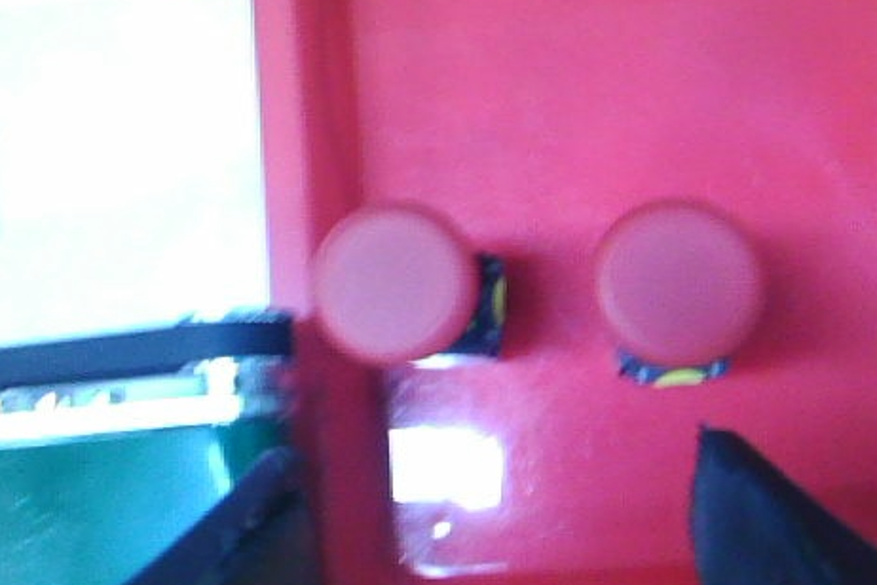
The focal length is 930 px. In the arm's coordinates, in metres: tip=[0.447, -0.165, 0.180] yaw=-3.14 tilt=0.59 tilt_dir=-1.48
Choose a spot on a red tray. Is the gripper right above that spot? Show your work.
Red tray: pixel (532, 31)
Spot straight below the gripper: (545, 489)
Offset right in the picture ≈ -0.001 m
Offset up in the picture ≈ 0.142 m
Picture right, in the arm's axes = (cos(yaw), sin(yaw)) = (cos(-3.14), sin(-3.14)) = (-1.000, -0.002)
Picture up, in the arm's axes = (-sin(yaw), cos(yaw)) = (0.002, -1.000)
Move = offset right × picture right + offset up × picture up = -0.001 × (-1.000, -0.002) + 0.142 × (0.002, -1.000) = (0.001, -0.142) m
Goal = tip + move = (0.447, -0.165) + (0.001, -0.142) = (0.448, -0.307) m
Length of the move = √(0.001² + (-0.142)²) = 0.142 m
Lined up (within 0.02 m)? 0.142 ≥ 0.02, so no
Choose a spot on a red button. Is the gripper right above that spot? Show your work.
Red button: pixel (676, 270)
Spot straight below the gripper: (545, 489)
Offset right in the picture ≈ 0.031 m
Offset up in the picture ≈ 0.047 m
Picture right, in the arm's axes = (cos(yaw), sin(yaw)) = (cos(-3.14), sin(-3.14)) = (-1.000, -0.002)
Picture up, in the arm's axes = (-sin(yaw), cos(yaw)) = (0.002, -1.000)
Move = offset right × picture right + offset up × picture up = 0.031 × (-1.000, -0.002) + 0.047 × (0.002, -1.000) = (-0.031, -0.047) m
Goal = tip + move = (0.447, -0.165) + (-0.031, -0.047) = (0.416, -0.212) m
Length of the move = √((-0.031)² + (-0.047)²) = 0.056 m
Lined up (within 0.02 m)? 0.056 ≥ 0.02, so no
